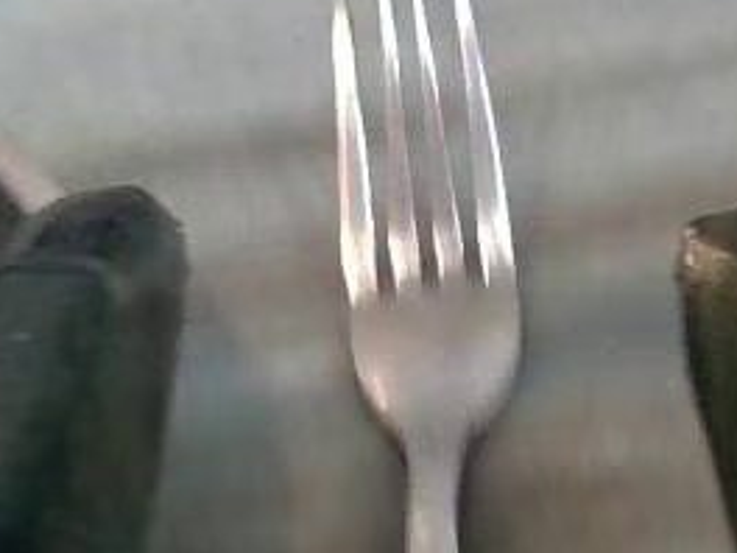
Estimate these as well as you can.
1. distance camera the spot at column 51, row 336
About 7.2 cm from the camera.
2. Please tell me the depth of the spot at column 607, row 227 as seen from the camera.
Depth: 15.8 cm.
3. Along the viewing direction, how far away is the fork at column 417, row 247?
Roughly 16.3 cm.
